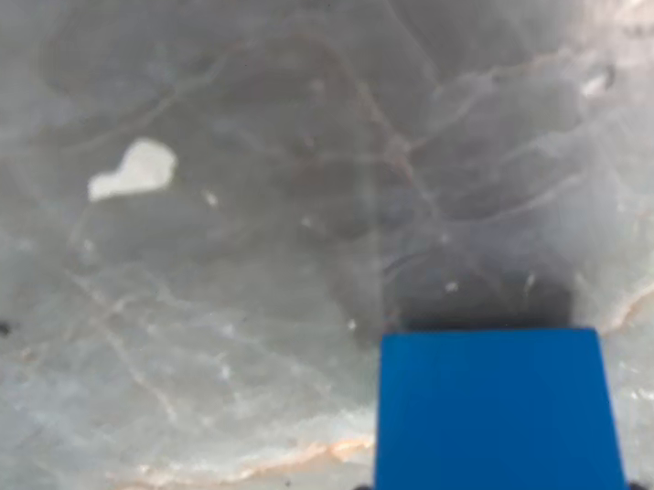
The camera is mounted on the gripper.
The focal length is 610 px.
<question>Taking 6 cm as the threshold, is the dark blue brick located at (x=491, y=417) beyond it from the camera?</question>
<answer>Yes</answer>
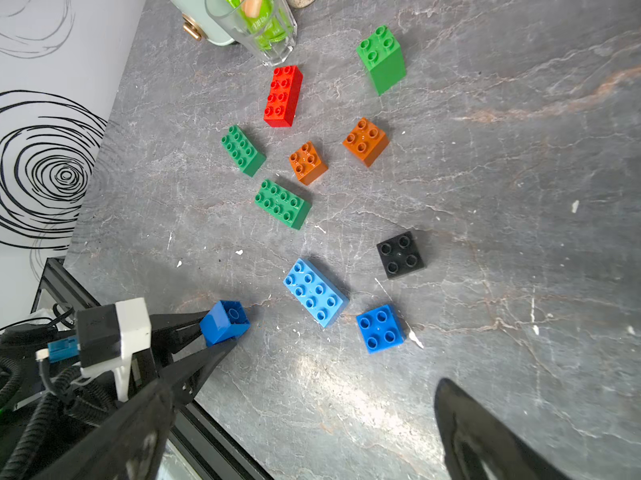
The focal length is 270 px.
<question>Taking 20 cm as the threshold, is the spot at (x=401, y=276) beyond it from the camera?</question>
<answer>Yes</answer>
